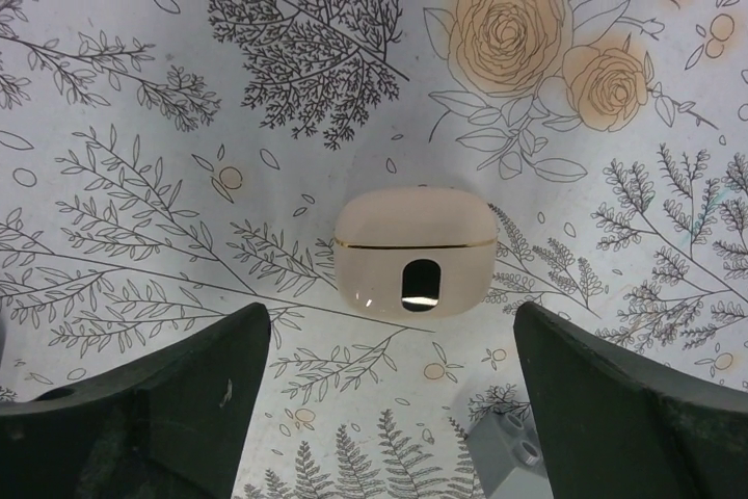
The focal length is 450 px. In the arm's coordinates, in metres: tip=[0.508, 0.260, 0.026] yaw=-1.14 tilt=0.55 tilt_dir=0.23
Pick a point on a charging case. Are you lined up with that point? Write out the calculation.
Charging case: at (416, 233)
Where the gripper would land: (391, 309)
Offset right in the image ~ 0.008 m
Offset up in the image ~ 0.026 m
Image right, in the arm's axes = (cos(yaw), sin(yaw)) = (cos(-1.14), sin(-1.14)) = (0.418, -0.909)
Image up, in the arm's axes = (-sin(yaw), cos(yaw)) = (0.909, 0.418)
Move = offset right * image right + offset up * image up = 0.008 * (0.418, -0.909) + 0.026 * (0.909, 0.418) = (0.027, 0.004) m
Target = tip + move = (0.508, 0.260) + (0.027, 0.004) = (0.535, 0.264) m
Distance to move = sqrt(0.027**2 + 0.004**2) = 0.027 m
Lined up (within 0.02 m)? 0.027 >= 0.02, so no
